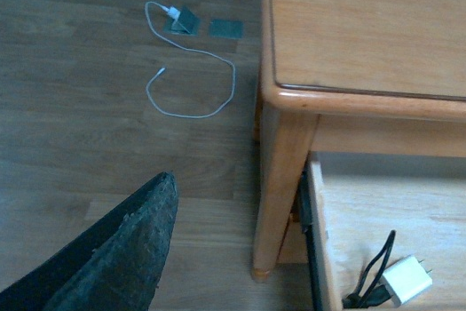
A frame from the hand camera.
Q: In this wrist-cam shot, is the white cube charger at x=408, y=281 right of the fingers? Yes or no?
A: yes
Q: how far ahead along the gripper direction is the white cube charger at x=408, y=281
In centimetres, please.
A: roughly 17.1 centimetres
